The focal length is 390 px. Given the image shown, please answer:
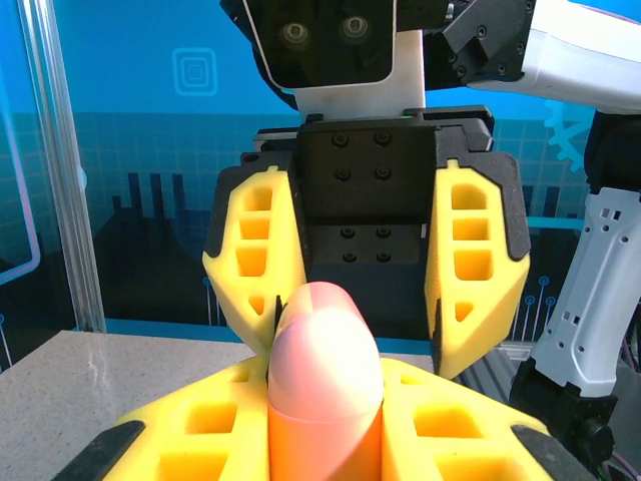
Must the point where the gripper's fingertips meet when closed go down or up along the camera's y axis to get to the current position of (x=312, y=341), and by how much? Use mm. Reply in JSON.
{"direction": "up", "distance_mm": 17}

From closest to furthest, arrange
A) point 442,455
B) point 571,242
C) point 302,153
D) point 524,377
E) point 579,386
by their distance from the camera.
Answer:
1. point 442,455
2. point 302,153
3. point 579,386
4. point 524,377
5. point 571,242

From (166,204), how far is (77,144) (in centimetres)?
19.3

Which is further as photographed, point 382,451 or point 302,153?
point 302,153

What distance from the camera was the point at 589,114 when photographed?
0.61 metres

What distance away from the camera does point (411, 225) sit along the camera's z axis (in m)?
0.17

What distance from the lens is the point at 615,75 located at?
0.28m

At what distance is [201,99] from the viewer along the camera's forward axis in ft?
2.19

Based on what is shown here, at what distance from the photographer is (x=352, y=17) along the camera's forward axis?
115 mm

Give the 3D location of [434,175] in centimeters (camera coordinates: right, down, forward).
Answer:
(3.9, -2.2, 13.5)

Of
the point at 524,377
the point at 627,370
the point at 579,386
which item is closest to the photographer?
the point at 579,386

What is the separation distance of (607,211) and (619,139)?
0.213ft

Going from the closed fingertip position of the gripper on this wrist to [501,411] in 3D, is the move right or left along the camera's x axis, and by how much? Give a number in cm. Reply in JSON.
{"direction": "right", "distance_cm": 3.1}

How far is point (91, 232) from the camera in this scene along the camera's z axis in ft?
2.49

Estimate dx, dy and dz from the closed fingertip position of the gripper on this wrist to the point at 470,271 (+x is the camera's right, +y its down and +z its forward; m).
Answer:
(0.044, -0.025, 0.024)

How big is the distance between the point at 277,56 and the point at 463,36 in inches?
4.98

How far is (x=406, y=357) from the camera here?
68.2cm

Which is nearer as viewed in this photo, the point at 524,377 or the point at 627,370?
the point at 524,377

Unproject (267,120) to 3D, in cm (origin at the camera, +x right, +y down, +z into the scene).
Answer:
(-9.0, -20.4, 66.6)

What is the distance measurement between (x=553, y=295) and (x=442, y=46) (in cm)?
64.8

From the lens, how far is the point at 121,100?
0.68 m

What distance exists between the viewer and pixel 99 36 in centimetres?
65.3

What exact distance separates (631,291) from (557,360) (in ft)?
0.30

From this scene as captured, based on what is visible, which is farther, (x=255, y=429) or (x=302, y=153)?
(x=302, y=153)

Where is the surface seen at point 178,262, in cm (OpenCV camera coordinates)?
(-27.7, 4.3, 76.1)

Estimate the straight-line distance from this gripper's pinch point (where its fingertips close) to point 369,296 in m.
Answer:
0.65

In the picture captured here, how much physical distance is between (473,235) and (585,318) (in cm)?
32.5
